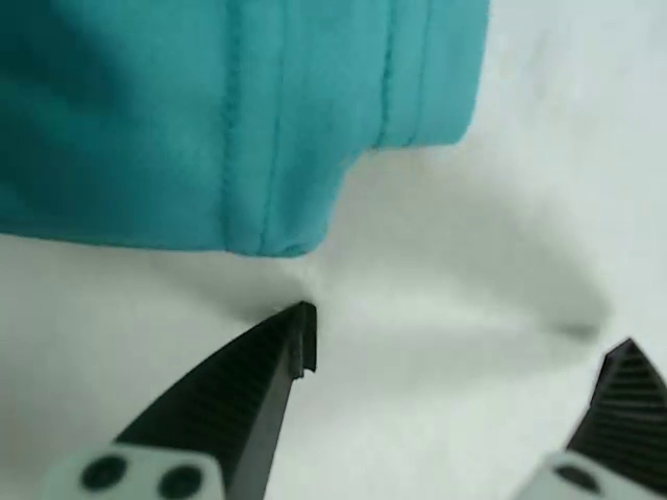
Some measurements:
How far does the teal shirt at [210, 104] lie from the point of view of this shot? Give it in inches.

3.7 inches or so.

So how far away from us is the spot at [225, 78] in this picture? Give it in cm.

It's 9.1 centimeters away.

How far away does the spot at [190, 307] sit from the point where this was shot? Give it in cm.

Looks like 11.5 centimeters.

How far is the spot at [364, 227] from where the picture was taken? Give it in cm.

It's 10.5 centimeters away.

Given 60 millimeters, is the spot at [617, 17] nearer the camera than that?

No

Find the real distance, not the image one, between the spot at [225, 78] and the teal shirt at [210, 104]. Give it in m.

The distance is about 0.006 meters.

